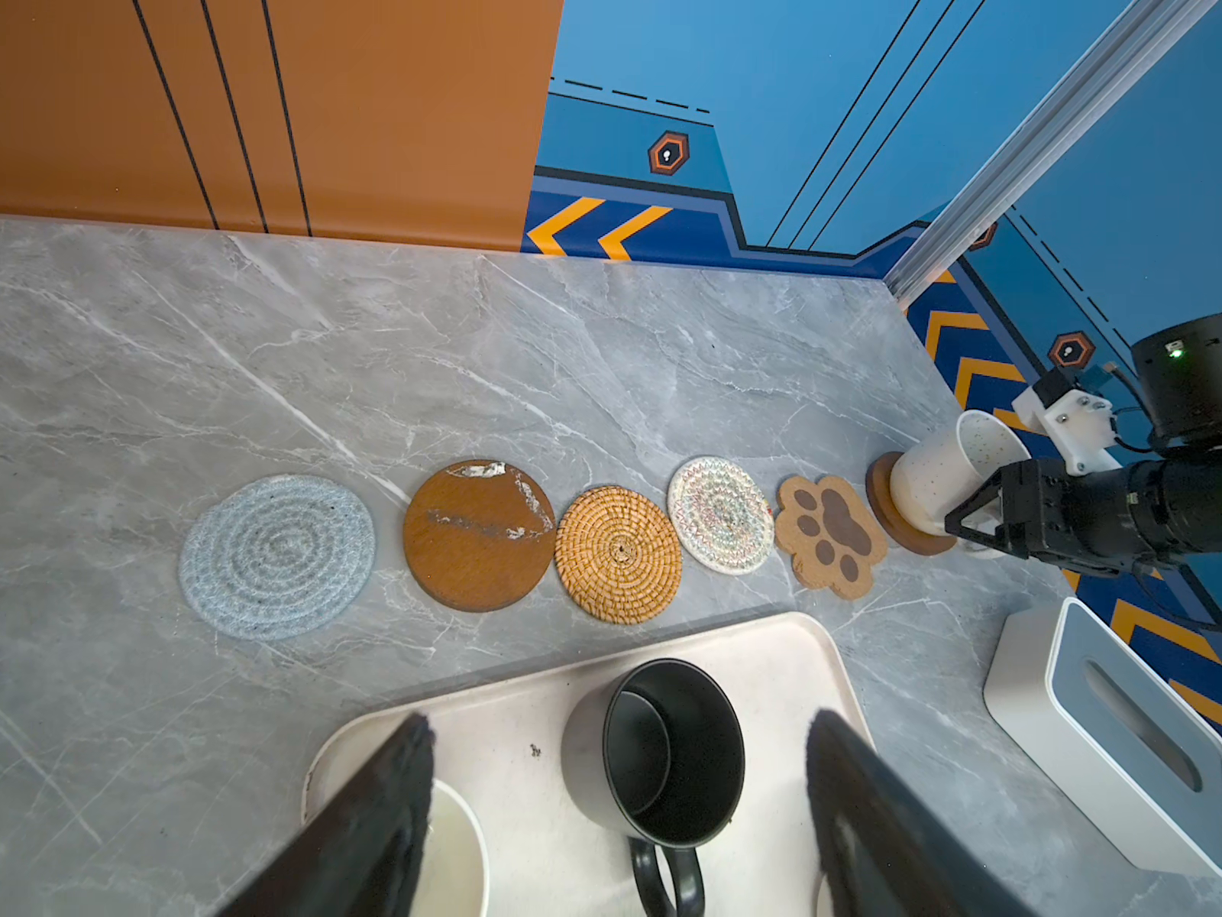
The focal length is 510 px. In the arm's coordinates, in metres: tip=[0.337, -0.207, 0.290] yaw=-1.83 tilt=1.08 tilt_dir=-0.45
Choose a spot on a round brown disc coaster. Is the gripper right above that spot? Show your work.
Round brown disc coaster: at (481, 517)
Going straight down, the gripper lands at: (467, 794)
Offset right in the image ≈ -0.015 m (measured parallel to the ground, though from here the point appears right of the landing spot)
Offset up in the image ≈ 0.164 m
Image right, in the arm's axes = (cos(yaw), sin(yaw)) = (cos(-1.83), sin(-1.83)) = (-0.256, -0.967)
Image up, in the arm's axes = (-sin(yaw), cos(yaw)) = (0.967, -0.256)
Move = offset right * image right + offset up * image up = -0.015 * (-0.256, -0.967) + 0.164 * (0.967, -0.256) = (0.162, -0.027) m
New position = tip + move = (0.337, -0.207) + (0.162, -0.027) = (0.499, -0.234) m
Length of the move = sqrt(0.162^2 + (-0.027)^2) = 0.164 m
Lined up (within 0.02 m)? 0.164 >= 0.02, so no
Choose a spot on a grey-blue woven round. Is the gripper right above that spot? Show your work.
Grey-blue woven round: at (277, 555)
Going straight down, the gripper lands at: (467, 794)
Offset right in the image ≈ -0.139 m
Offset up in the image ≈ 0.123 m
Image right, in the arm's axes = (cos(yaw), sin(yaw)) = (cos(-1.83), sin(-1.83)) = (-0.256, -0.967)
Image up, in the arm's axes = (-sin(yaw), cos(yaw)) = (0.967, -0.256)
Move = offset right * image right + offset up * image up = -0.139 * (-0.256, -0.967) + 0.123 * (0.967, -0.256) = (0.155, 0.103) m
New position = tip + move = (0.337, -0.207) + (0.155, 0.103) = (0.492, -0.104) m
Length of the move = sqrt(0.155^2 + 0.103^2) = 0.186 m
Lined up (within 0.02 m)? 0.186 >= 0.02, so no
